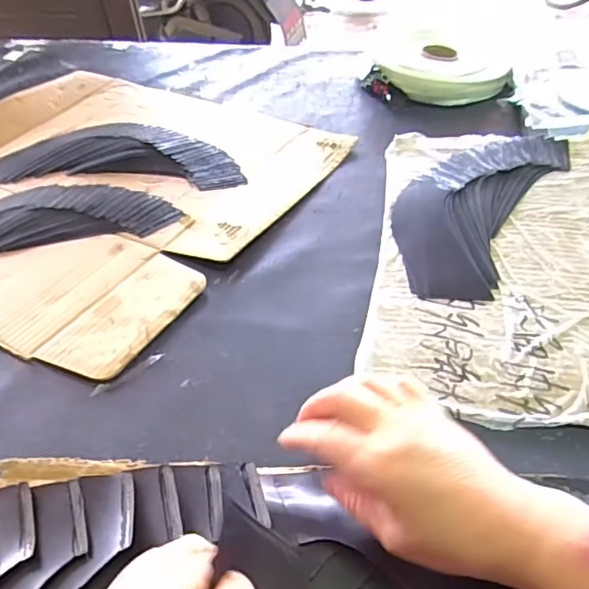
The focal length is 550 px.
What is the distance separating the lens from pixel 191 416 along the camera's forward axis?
1.249 feet

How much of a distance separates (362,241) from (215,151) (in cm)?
22.5

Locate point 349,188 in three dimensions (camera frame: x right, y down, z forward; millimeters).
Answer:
(56, -109, 568)

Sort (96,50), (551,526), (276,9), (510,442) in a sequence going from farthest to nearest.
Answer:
(276,9) → (96,50) → (510,442) → (551,526)

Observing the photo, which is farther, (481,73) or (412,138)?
(481,73)

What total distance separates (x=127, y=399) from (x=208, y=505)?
0.379 feet

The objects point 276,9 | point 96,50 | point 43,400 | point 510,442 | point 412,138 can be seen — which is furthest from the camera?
point 276,9

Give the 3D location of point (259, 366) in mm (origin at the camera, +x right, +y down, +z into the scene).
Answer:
(-25, 52, 402)

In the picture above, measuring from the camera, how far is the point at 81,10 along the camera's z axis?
6.368 ft

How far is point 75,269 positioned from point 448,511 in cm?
39.4

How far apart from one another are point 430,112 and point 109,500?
570 mm

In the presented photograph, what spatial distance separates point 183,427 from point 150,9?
2.386m

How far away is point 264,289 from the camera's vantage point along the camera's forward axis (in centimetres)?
46.7

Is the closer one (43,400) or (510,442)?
(510,442)

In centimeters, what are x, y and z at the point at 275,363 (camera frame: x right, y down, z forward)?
(-1.3, 5.0, 40.3)

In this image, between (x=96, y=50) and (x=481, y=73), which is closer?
(x=481, y=73)

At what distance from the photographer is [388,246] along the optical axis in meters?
0.488

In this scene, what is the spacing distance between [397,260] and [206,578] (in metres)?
0.320

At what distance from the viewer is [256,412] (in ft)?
1.237

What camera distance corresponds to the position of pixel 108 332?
43.9 centimetres

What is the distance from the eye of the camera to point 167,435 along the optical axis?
14.64 inches

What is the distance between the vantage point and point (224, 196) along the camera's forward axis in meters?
0.567

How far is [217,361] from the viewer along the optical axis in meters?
0.410
